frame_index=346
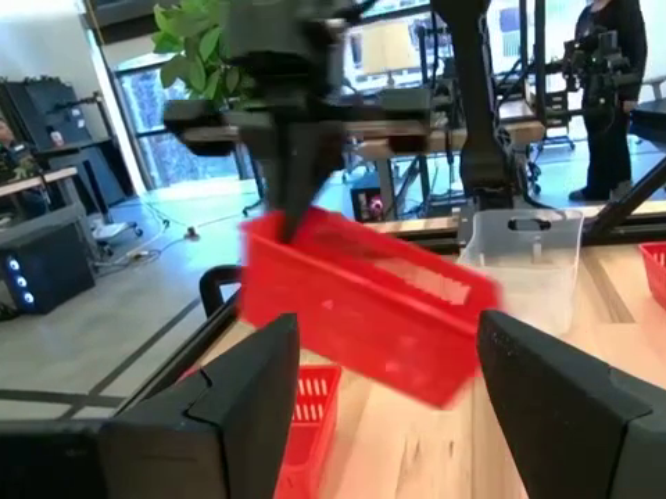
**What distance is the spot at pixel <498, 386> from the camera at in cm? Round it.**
9

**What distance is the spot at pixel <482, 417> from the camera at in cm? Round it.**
38

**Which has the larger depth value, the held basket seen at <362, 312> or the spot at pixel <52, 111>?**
spot at pixel <52, 111>

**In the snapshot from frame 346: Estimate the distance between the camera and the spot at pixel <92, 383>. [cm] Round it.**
214

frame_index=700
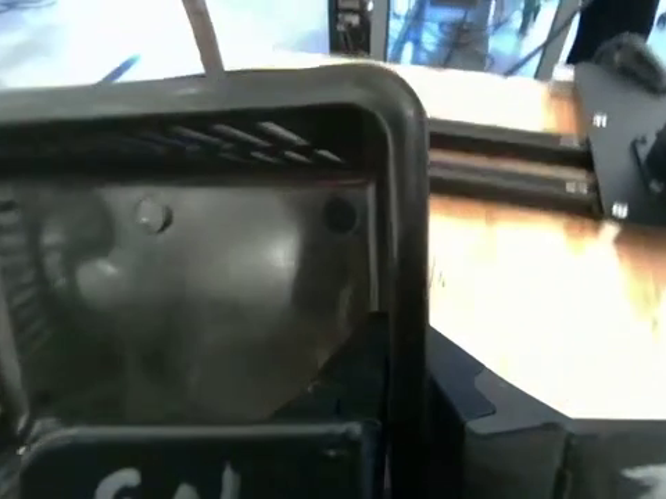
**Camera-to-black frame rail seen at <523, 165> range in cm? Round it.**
31

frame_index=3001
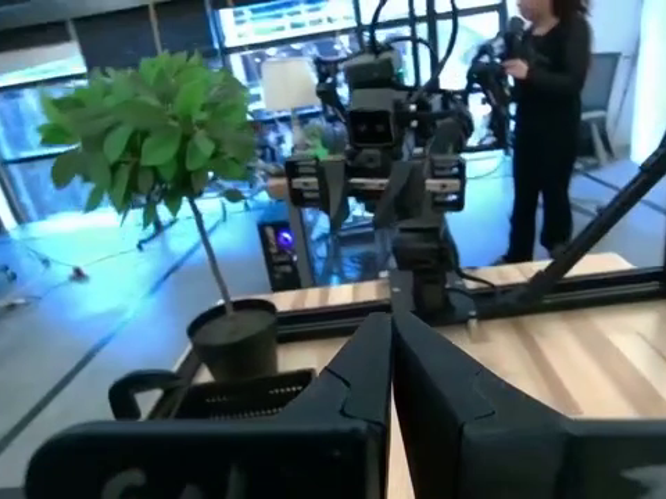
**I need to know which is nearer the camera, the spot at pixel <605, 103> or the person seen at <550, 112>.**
person seen at <550, 112>

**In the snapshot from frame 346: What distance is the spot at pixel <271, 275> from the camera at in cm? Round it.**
24

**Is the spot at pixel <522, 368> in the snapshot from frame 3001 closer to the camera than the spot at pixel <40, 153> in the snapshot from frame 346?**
yes

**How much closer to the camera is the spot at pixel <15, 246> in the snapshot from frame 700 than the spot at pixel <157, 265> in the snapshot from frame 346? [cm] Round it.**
345

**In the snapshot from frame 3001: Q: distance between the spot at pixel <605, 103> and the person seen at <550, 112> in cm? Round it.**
133

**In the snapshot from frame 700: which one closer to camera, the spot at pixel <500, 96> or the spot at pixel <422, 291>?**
spot at pixel <422, 291>

